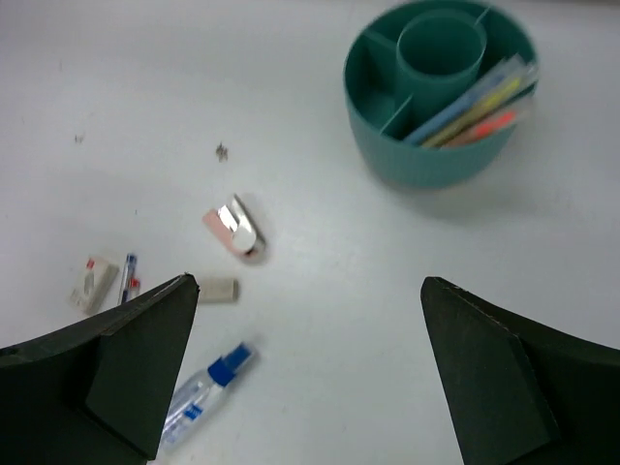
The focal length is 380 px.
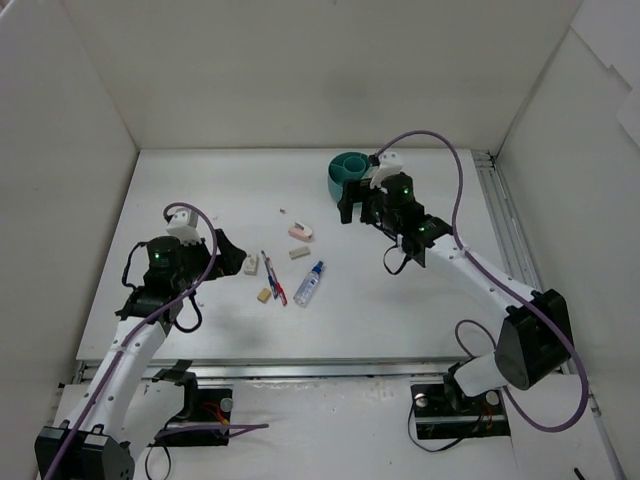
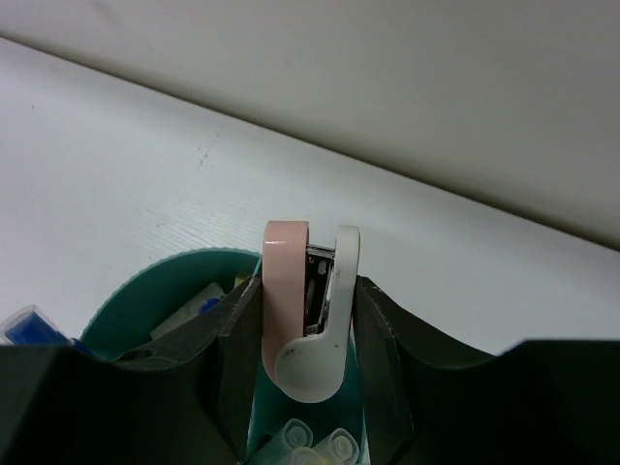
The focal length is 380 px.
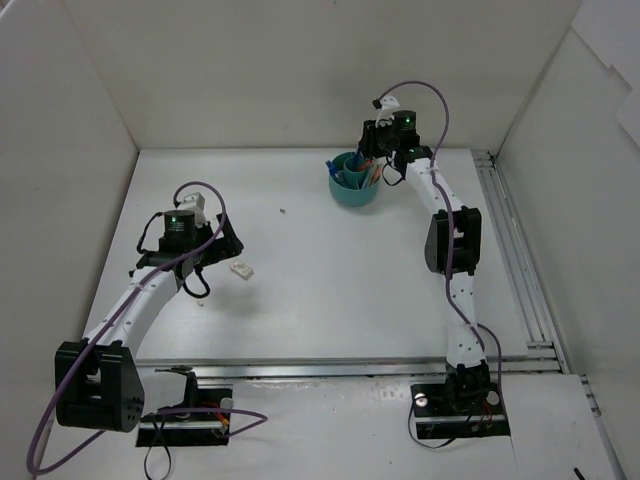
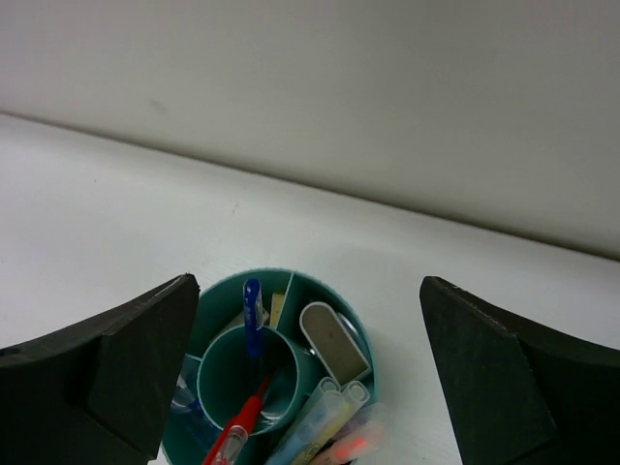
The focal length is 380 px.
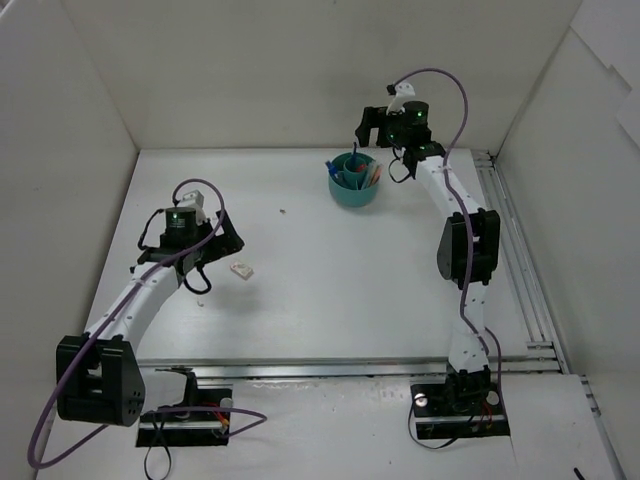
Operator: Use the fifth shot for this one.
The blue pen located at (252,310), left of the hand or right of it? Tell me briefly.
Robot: Confirmed: left.
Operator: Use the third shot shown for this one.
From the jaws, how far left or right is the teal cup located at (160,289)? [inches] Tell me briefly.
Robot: About 3.3 inches left.
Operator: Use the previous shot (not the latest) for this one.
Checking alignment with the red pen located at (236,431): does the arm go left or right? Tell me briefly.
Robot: My answer: left.
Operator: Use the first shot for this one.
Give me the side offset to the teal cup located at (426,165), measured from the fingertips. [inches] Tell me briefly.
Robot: Something like 3.7 inches right.
